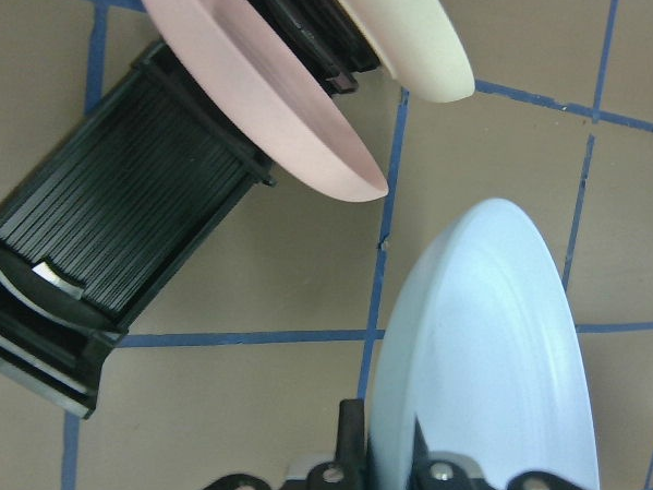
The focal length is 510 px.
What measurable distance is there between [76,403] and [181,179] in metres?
0.154

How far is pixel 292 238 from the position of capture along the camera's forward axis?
0.417 meters

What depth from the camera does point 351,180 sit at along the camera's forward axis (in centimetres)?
24.7

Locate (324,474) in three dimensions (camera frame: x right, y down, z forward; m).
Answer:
(0.000, 0.048, 0.106)

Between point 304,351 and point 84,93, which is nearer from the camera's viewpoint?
point 84,93

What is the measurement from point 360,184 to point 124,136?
0.174 m

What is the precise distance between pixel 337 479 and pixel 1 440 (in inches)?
13.94

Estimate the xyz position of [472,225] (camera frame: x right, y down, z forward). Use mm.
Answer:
(55, -7, 190)

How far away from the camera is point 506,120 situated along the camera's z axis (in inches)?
18.93

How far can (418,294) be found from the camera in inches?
5.97

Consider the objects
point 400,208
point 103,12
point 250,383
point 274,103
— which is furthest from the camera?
point 400,208

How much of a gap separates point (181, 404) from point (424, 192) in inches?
10.72

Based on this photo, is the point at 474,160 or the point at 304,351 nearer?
the point at 304,351

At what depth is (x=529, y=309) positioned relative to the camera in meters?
0.231

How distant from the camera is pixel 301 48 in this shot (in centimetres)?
34.5

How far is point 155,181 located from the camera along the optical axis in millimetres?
348

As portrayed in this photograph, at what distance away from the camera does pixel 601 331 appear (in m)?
0.598

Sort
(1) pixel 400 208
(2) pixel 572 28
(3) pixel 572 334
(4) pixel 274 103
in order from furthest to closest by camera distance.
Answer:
(2) pixel 572 28
(1) pixel 400 208
(3) pixel 572 334
(4) pixel 274 103

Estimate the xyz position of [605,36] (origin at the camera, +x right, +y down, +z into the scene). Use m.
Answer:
(0.283, -0.211, 0.509)

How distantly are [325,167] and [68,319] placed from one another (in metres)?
0.206

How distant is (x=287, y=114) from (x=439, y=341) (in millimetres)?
110

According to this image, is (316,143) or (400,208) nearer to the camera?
(316,143)

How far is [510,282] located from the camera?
22.1cm
